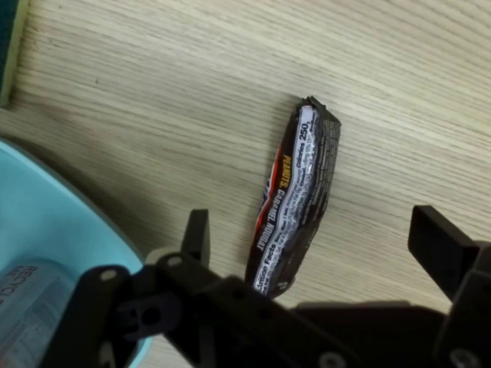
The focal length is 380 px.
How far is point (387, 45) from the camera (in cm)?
20.8
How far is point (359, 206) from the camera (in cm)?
23.2
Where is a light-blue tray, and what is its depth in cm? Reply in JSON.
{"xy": [47, 194], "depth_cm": 22.2}
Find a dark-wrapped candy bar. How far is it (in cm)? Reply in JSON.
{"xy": [292, 204], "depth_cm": 20.3}
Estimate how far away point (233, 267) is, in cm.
24.0
